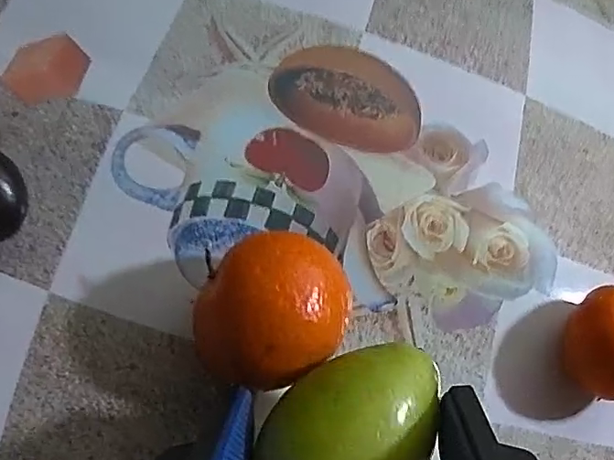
- the orange at pixel column 271, row 310 span across: 3.9 centimeters
- depth reading for the green fruit at pixel column 341, row 451: 10.9 centimeters
